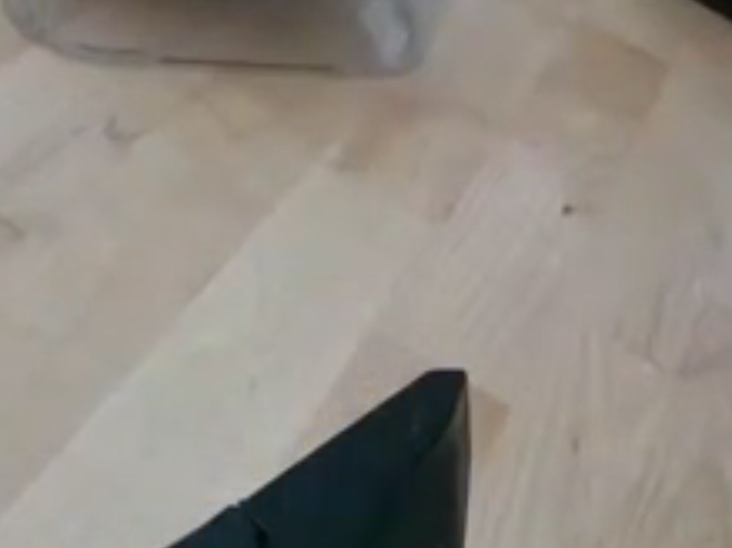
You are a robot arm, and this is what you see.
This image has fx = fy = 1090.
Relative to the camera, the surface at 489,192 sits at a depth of 38 cm.
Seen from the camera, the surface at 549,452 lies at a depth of 32 cm.
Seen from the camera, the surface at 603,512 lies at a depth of 31 cm.
